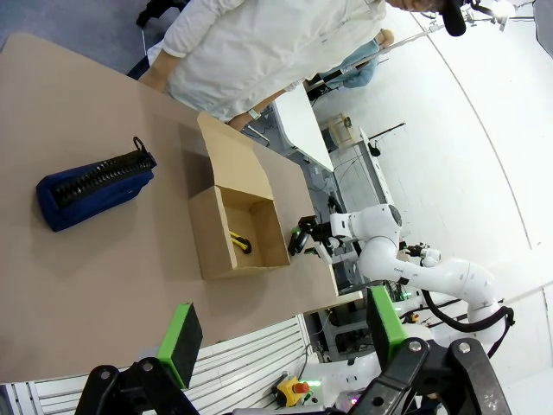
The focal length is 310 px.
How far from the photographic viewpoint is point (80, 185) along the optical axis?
364 millimetres

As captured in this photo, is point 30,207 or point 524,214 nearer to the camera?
point 30,207

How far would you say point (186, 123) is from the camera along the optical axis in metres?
0.76

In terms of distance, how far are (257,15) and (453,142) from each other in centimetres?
405.8

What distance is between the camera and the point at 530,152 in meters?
3.18

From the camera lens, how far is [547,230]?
2.98 metres

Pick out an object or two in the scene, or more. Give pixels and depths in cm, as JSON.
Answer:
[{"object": "pouch", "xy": [93, 183], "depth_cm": 38.1}]

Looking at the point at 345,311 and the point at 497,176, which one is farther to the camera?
the point at 497,176

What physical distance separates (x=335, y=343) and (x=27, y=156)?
283.1 cm

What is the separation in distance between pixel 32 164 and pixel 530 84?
5171mm

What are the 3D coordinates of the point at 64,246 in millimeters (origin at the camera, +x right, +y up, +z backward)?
(-322, -52, -395)

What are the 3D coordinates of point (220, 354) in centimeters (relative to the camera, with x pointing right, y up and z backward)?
(-15.2, -38.0, -76.9)

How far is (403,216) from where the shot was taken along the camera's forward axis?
4.12 meters

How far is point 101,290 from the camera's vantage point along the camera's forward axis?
16.85 inches

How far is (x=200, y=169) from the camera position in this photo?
2.476 ft

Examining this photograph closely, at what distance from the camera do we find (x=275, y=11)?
611 millimetres

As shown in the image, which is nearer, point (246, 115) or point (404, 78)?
point (246, 115)

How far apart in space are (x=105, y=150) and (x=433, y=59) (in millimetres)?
4899
